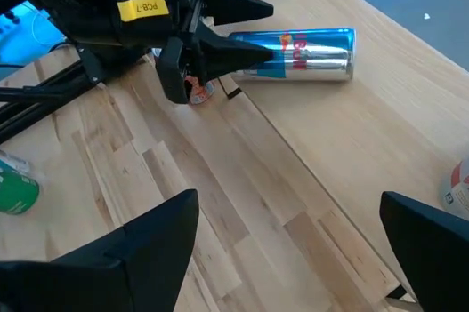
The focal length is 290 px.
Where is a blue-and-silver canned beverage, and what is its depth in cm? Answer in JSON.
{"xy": [314, 52], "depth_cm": 28.6}
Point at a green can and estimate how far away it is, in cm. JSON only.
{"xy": [10, 190], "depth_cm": 45.4}
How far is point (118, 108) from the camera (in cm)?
56.3
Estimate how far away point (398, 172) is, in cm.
26.6
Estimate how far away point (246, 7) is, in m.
0.326
